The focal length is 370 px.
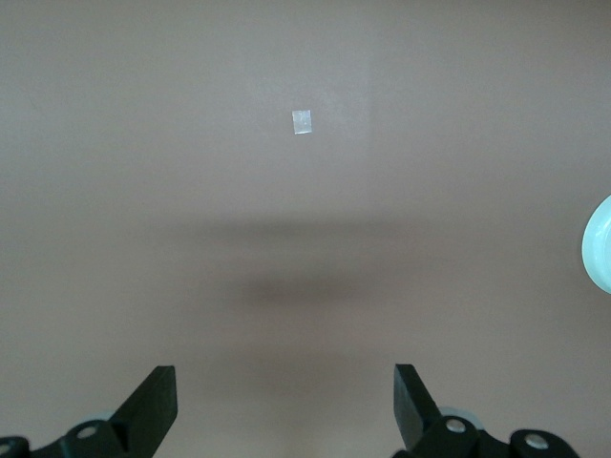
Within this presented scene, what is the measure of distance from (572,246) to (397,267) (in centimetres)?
26.1

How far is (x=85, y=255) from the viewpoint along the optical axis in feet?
1.752

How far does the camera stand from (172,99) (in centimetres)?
49.2

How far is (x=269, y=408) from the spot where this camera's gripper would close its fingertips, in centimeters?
48.1

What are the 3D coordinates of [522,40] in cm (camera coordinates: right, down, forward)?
(28.2, -25.4, 48.3)

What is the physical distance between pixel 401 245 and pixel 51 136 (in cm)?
51.0

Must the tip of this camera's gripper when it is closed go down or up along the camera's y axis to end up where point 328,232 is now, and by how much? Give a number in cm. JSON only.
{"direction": "up", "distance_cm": 6.3}

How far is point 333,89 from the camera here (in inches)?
19.38

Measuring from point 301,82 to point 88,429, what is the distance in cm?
46.6

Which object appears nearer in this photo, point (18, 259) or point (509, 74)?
point (509, 74)

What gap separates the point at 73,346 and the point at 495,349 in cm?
65.1

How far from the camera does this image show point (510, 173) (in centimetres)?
51.8

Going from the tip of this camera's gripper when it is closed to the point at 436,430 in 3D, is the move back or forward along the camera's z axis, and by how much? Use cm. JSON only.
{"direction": "back", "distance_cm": 6.1}

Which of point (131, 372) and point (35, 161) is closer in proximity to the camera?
point (35, 161)

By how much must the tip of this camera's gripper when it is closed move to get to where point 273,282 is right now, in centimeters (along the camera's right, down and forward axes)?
(-4.1, 1.1, 38.2)

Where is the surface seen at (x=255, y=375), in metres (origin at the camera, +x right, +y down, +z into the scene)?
(-0.083, 0.222, 0.576)

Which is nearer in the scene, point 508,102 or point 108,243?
point 508,102

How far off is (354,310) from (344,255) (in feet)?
0.288

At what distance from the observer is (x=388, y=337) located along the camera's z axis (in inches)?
22.28

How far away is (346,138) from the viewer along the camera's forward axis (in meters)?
0.506

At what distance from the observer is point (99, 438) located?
10.1 centimetres

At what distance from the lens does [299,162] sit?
0.512m

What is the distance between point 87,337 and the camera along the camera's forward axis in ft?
1.837

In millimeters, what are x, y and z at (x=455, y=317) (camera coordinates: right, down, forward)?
(224, 128, 561)

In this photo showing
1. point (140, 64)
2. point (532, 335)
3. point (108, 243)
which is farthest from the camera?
point (532, 335)

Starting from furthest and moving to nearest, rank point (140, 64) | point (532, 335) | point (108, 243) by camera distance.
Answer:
1. point (532, 335)
2. point (108, 243)
3. point (140, 64)

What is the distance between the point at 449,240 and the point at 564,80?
262mm
